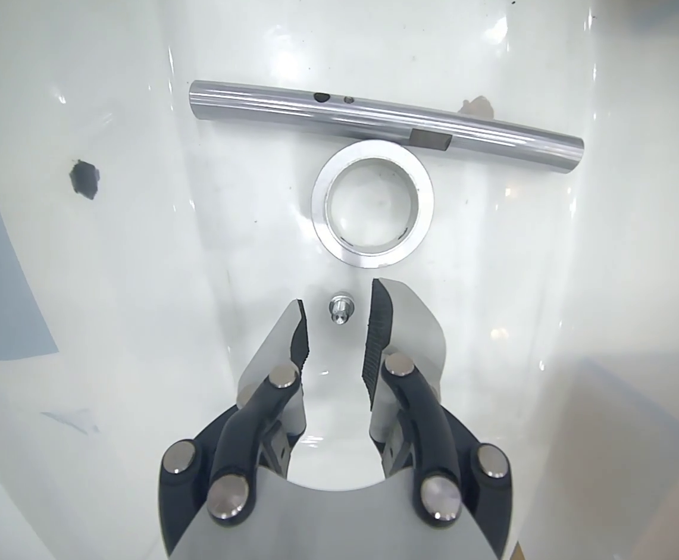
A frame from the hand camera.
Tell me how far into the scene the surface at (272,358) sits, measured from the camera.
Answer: 0.094 meters.
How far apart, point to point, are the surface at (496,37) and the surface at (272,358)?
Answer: 0.153 meters.
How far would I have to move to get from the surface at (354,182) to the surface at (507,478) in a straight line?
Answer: 0.116 meters.
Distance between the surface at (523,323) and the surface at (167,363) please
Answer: 0.197 meters.
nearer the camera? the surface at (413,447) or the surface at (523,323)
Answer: The surface at (413,447).
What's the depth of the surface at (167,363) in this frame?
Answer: 0.165 meters.
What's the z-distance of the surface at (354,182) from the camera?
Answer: 0.131 meters.
